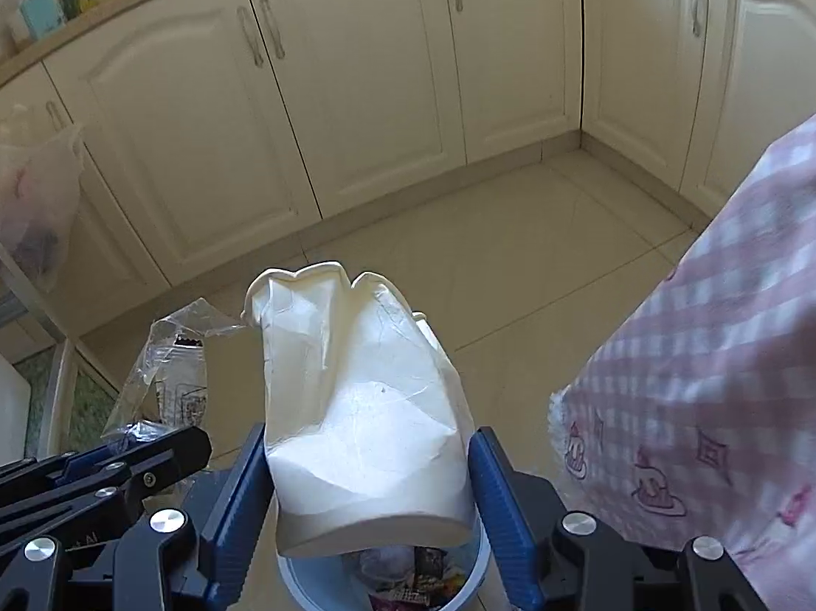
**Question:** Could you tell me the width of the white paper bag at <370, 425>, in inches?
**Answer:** 2.1 inches

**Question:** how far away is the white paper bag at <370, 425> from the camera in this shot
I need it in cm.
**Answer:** 11.3 centimeters

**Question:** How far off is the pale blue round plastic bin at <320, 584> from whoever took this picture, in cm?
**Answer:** 51.0 centimeters

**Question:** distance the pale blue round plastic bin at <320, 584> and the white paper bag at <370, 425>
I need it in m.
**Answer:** 0.508 meters

